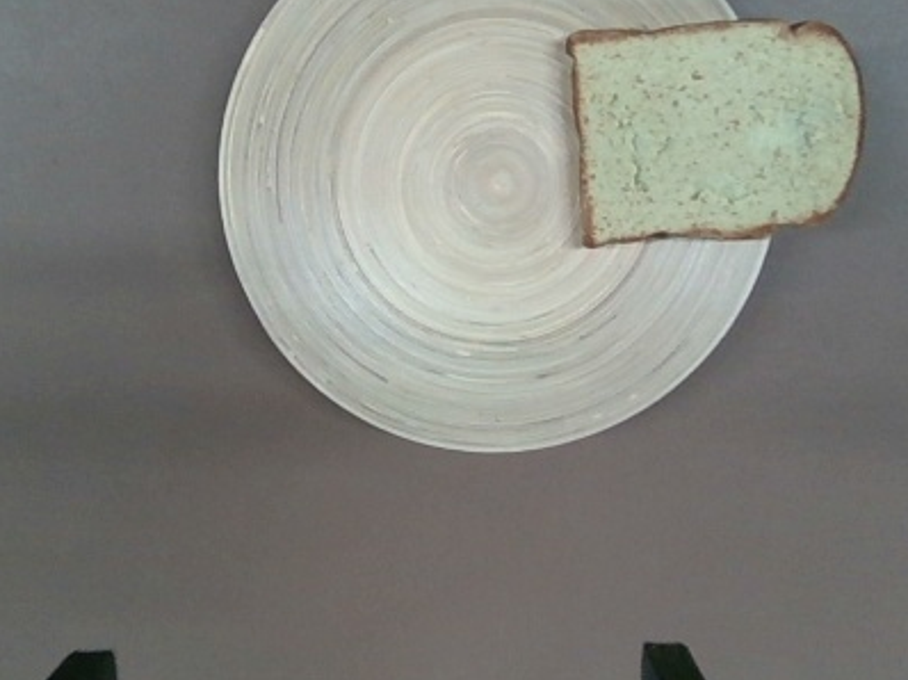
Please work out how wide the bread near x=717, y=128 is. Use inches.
5.5 inches
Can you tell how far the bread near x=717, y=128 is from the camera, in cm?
45.4 centimetres
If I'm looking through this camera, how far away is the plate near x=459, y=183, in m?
0.506 metres
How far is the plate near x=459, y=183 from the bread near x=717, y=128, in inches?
5.6 inches
